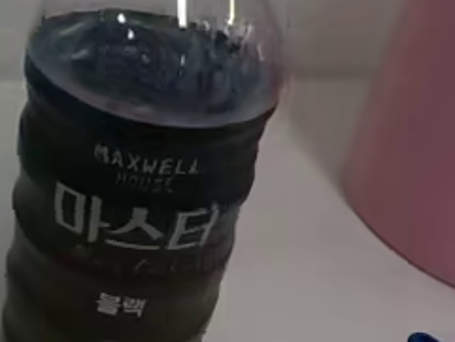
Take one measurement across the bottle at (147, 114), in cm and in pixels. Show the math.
True span ≈ 6.2 cm
Edge pixels: (25, 77), (257, 148)
Span in the image = sqrt((257 - 25)^2 + (148 - 77)^2) = 243 px
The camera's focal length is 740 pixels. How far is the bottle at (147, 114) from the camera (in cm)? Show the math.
Distance from the camera = focal length * true span / span in the image = 740 * 6.2 / 243 = 18.9 cm
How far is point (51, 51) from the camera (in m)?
0.18
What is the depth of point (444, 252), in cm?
33.4
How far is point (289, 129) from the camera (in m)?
0.44
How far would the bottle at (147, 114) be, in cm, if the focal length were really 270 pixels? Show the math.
Distance from the camera = focal length * true span / span in the image = 270 * 6.2 / 243 = 6.9 cm
